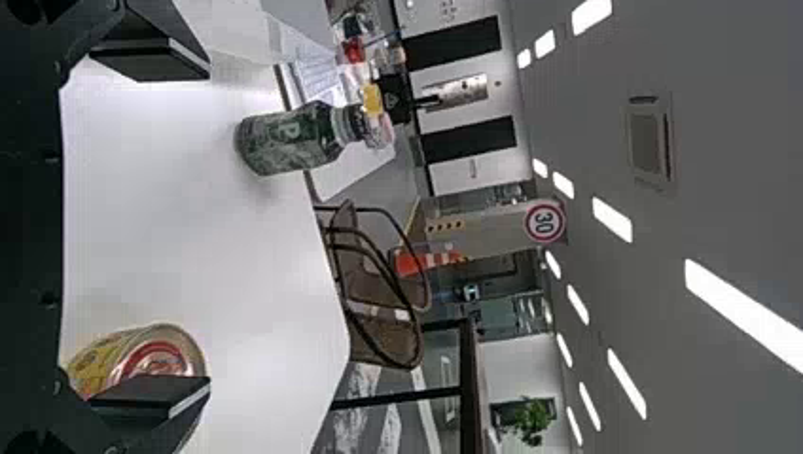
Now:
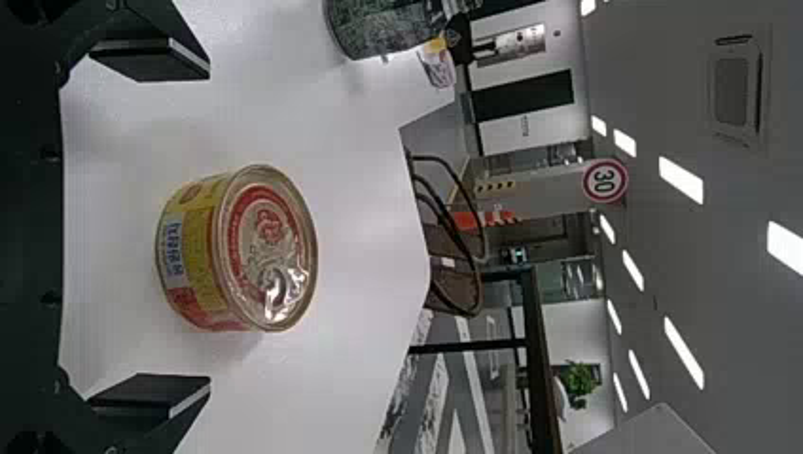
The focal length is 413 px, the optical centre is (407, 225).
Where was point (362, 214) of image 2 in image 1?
[270, 314]
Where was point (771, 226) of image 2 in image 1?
[688, 263]
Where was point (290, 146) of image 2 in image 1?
[193, 277]
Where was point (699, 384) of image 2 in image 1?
[642, 415]
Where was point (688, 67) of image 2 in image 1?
[611, 119]
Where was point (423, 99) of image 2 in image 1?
[361, 161]
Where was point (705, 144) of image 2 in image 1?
[630, 188]
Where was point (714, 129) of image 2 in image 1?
[636, 175]
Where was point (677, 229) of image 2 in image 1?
[612, 266]
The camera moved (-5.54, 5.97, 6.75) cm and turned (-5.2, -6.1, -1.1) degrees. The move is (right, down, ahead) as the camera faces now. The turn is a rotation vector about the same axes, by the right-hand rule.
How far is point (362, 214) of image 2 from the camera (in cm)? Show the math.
Match in image 1: (270, 314)
Lens distortion: small
With the camera's turn undone = (270, 314) rotated by (5.2, 6.1, 1.1) degrees = (318, 271)
Shift in y = 271 - 214 = 57 px
Pixels from centre = 271 - 225 = 46 px
Depth = (focal length · move down - pixels from centre · move ahead) / shift = (413 · 5.97 - 46 · 6.75) / 57 = (2465.61 - 310.5) / 57 = 2155.11 / 57 = 37.8 cm
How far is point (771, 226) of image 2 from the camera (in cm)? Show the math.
Match in image 1: (688, 263)
Lens distortion: small
With the camera's turn undone = (688, 263) rotated by (5.2, 6.1, 1.1) degrees = (755, 233)
Shift in x = 755 - 771 = -16 px
Pixels from centre = 755 - 407 = 348 px
Depth = (focal length · move right - pixels from centre · move ahead) / shift = (413 · (-5.54) - 348 · 6.75) / (-16) = (-2288.02 - 2349) / (-16) = -4637.02 / (-16) = 289.8 cm
